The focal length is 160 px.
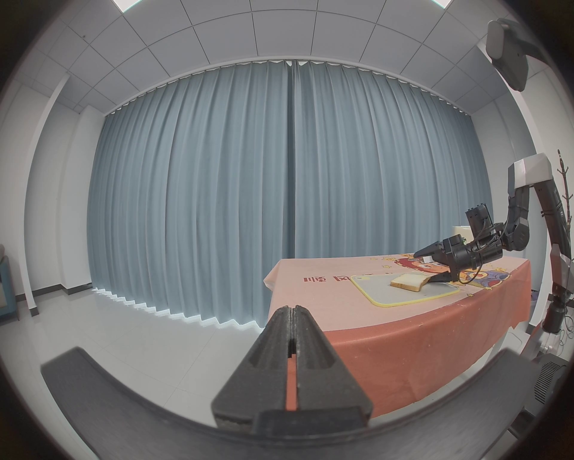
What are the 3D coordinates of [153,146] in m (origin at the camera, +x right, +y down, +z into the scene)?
(-1.465, -0.913, 1.256)

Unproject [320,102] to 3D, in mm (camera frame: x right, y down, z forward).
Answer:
(344, -1273, 1275)

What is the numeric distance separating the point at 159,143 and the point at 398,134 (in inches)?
100.60

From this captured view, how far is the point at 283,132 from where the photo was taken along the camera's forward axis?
1.234 m

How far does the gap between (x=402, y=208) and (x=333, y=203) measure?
68.0 centimetres

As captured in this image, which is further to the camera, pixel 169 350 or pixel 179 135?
pixel 179 135

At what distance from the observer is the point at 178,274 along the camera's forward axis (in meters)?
1.265

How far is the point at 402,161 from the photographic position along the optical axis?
1261mm

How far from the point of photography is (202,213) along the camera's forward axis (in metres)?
1.274

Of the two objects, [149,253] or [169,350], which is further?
[149,253]

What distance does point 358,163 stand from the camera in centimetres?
125.6

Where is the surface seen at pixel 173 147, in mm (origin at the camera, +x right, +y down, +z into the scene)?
(-1150, -829, 1257)

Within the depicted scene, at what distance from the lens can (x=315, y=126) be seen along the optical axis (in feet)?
4.050

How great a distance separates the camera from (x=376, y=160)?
1.266 m

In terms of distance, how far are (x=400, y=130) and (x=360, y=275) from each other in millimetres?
1744

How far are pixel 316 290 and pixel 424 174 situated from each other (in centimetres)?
177.4

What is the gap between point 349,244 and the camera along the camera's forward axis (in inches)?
49.74

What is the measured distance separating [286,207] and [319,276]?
836mm

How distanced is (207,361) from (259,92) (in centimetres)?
239.5

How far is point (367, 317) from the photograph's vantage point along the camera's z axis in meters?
0.227
